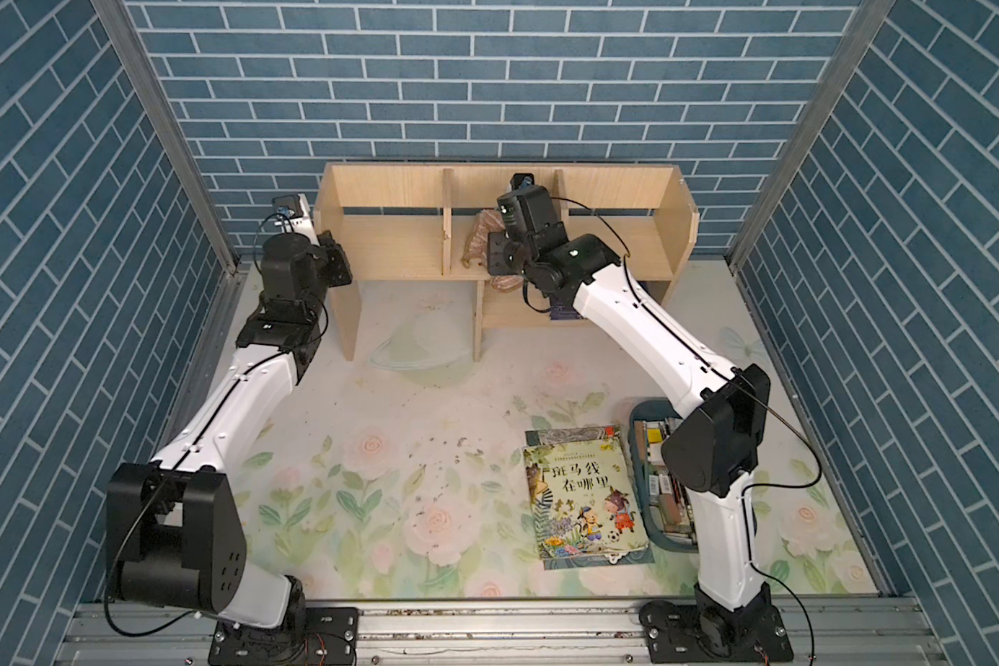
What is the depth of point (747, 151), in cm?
105.8
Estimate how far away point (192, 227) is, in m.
1.12
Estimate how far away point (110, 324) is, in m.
0.85
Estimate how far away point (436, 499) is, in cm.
87.7
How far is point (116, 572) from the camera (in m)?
0.43
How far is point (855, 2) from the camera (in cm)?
85.1
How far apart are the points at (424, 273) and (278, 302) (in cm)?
28.1
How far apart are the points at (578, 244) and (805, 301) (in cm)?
66.5
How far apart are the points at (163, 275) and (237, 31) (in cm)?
45.3
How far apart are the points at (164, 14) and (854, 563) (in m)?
1.39
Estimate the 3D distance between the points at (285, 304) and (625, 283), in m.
0.40
